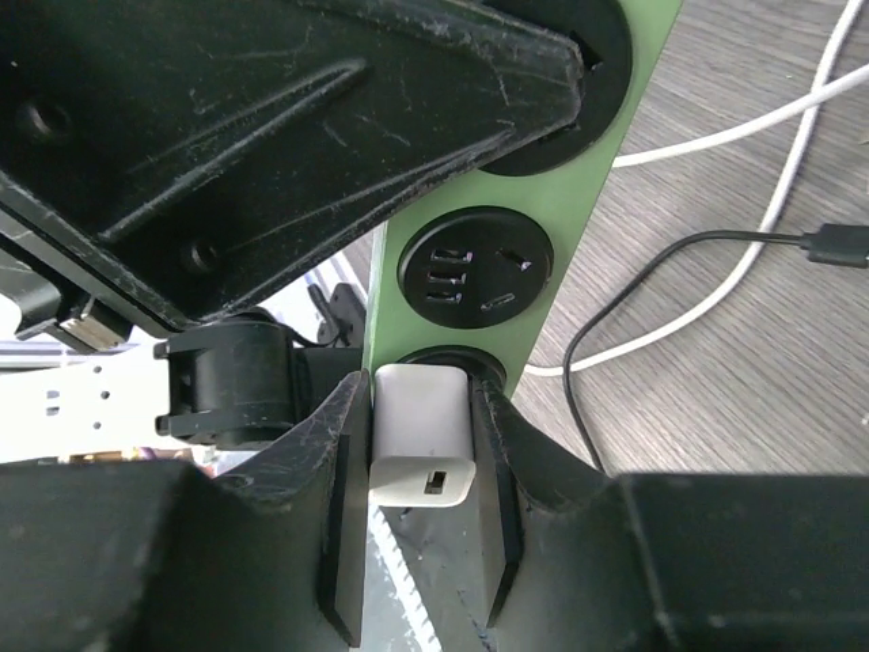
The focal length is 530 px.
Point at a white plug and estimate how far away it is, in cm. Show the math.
Pixel: (424, 467)
Endpoints: (422, 364), (422, 507)
Size in the image = 507 − 364 = 143 px
Physical size ≈ 3.6 cm
Distance from the camera = focal length × physical size / size in the image = 530 × 3.6 / 143 = 13.3 cm
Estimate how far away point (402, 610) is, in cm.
38.4
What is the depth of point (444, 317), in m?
0.132
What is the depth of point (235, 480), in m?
0.075
